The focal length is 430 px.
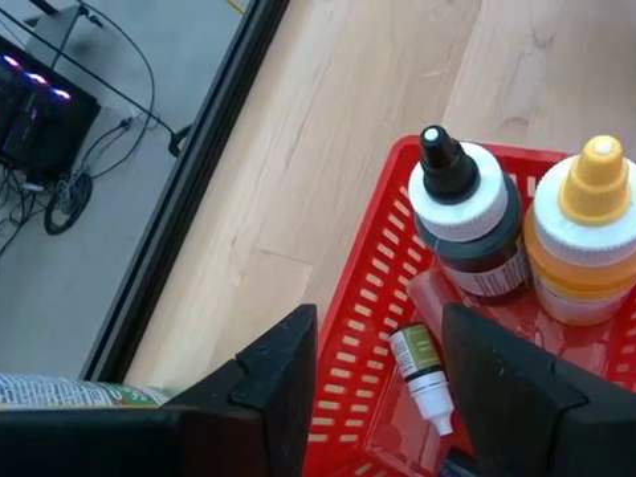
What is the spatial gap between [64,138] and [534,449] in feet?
8.043

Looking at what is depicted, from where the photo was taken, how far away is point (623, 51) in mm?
203

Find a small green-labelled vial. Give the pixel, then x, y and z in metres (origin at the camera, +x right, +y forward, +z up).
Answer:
(420, 378), at (0.044, 0.179, -0.059)

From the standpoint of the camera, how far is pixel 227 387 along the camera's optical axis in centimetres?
6.4

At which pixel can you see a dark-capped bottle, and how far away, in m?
(467, 227), 0.117 m

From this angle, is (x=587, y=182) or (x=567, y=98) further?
(x=567, y=98)

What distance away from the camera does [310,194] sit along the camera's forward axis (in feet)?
0.874

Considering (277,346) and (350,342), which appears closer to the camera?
(277,346)

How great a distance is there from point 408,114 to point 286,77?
0.106 meters

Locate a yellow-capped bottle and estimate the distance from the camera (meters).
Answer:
(596, 227), 0.097 meters

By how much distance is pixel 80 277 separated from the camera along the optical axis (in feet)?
5.876

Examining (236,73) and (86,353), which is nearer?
(236,73)

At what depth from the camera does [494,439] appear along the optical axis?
0.248 feet

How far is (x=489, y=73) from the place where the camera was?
0.235 m

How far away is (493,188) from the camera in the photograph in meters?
0.115

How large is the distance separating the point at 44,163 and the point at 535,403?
241.7cm

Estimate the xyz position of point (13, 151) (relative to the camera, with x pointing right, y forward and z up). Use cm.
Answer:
(-135.5, 196.3, 38.7)

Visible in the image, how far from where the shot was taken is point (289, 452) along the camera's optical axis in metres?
0.074

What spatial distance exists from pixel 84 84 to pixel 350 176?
2.556 metres

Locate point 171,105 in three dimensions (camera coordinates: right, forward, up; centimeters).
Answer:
(-63.4, 189.3, 57.8)
